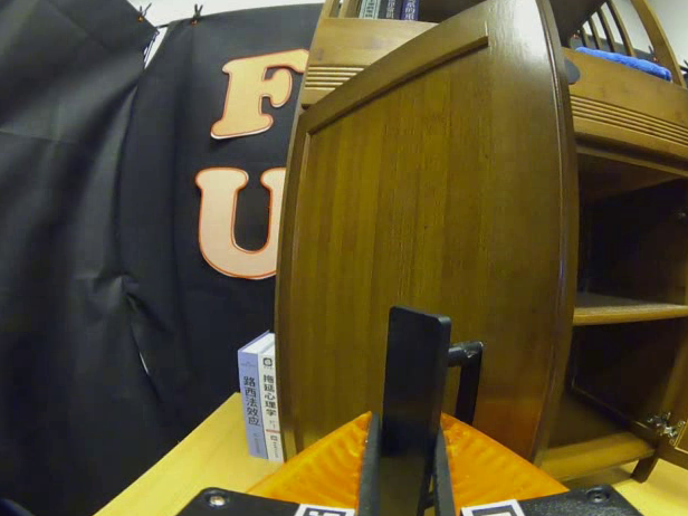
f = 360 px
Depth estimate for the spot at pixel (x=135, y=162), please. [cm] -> 76.1 centimetres
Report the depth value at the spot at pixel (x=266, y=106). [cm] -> 71.2 centimetres
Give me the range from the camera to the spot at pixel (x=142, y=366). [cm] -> 78.2 centimetres
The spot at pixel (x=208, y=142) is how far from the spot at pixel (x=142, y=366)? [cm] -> 64.4 centimetres
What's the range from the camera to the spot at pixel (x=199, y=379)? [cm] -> 79.5 centimetres
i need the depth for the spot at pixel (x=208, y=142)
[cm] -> 73.3 centimetres
